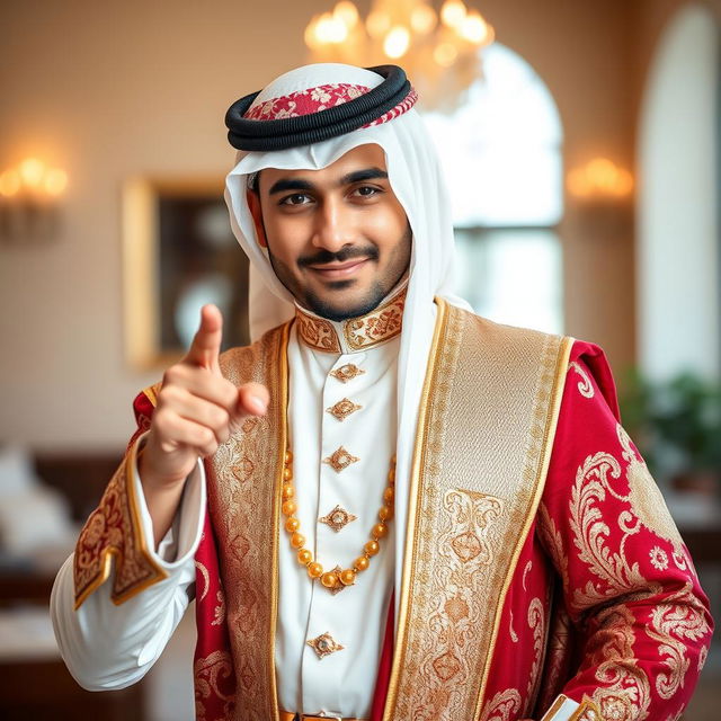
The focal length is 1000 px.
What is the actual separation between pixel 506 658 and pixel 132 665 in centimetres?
56

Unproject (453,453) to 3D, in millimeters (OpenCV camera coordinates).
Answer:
(145, 145, 1564)

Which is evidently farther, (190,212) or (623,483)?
(190,212)

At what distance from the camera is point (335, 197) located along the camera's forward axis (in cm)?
158

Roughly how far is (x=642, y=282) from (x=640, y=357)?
0.55 meters

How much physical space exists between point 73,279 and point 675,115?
462cm

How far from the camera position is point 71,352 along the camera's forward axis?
7656 mm

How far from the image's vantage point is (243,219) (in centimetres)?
176

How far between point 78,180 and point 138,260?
0.76 m

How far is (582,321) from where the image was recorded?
7.57m

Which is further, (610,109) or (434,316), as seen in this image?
(610,109)

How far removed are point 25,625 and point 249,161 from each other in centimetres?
332

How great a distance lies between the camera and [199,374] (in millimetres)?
1326

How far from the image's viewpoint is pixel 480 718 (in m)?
1.51

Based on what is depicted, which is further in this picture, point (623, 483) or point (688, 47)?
point (688, 47)

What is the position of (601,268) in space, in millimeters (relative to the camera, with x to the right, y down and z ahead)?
(1821, -695, 7605)

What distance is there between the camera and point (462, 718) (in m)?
1.50

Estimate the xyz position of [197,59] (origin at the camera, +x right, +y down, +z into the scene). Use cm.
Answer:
(-123, -227, 756)

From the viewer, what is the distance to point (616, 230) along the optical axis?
755cm

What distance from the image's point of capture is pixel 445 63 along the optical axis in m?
4.82

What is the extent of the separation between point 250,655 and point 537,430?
22.4 inches
